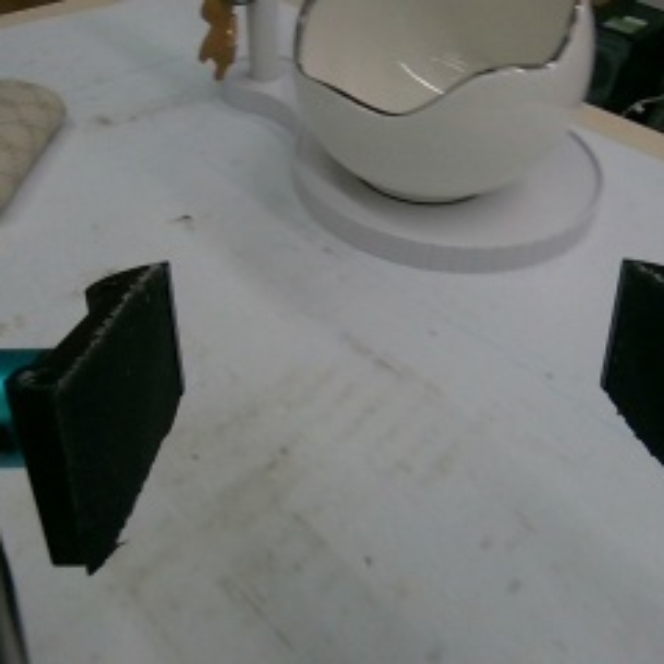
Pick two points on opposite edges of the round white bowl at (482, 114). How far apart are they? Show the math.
Actual size ≈ 12.2 cm
Opposite edges: (300, 100), (582, 100)
Size in the image = 582 − 300 = 282 px
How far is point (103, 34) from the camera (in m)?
0.468
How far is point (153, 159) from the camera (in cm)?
34.0
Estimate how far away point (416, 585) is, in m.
0.179
